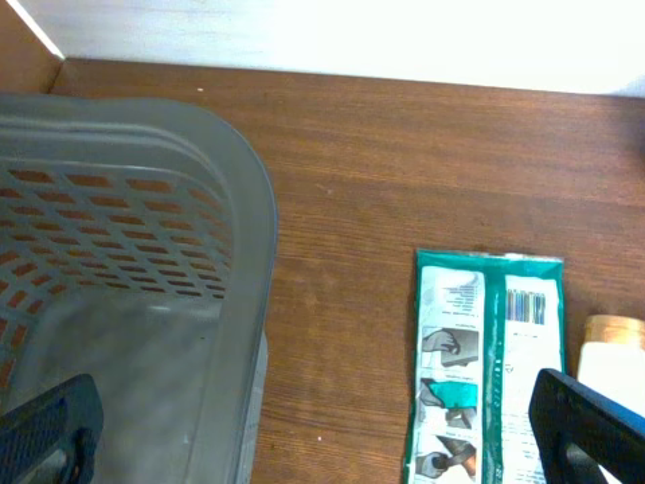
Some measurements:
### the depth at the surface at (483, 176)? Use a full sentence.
The camera sees the surface at (483, 176) at a depth of 19.6 in.

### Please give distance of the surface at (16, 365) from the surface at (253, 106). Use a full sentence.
In the real scene, the surface at (16, 365) and the surface at (253, 106) are separated by 14.9 in, point to point.

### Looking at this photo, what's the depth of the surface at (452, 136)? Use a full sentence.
In this image, the depth of the surface at (452, 136) is roughly 20.5 in.

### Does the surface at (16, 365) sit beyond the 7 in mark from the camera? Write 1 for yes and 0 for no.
1

